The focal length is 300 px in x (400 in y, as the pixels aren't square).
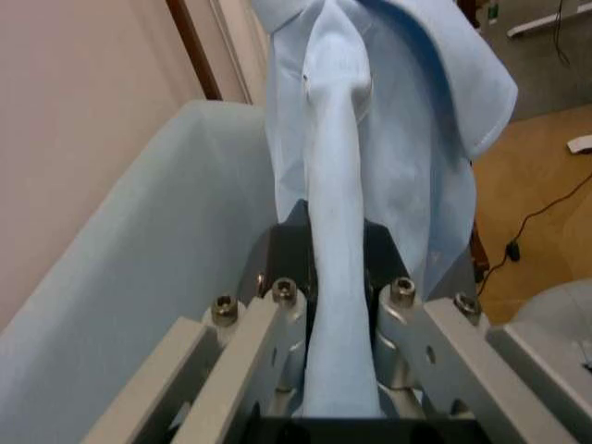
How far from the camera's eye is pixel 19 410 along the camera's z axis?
45.0cm

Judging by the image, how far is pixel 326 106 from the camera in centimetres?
13.3

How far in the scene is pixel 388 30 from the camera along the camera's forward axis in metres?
0.164

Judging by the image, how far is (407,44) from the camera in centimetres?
16.5

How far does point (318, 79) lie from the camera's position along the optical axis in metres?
0.137

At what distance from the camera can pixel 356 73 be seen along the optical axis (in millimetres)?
138

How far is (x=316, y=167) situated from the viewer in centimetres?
12.6

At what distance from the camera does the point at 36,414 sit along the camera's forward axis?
465 mm
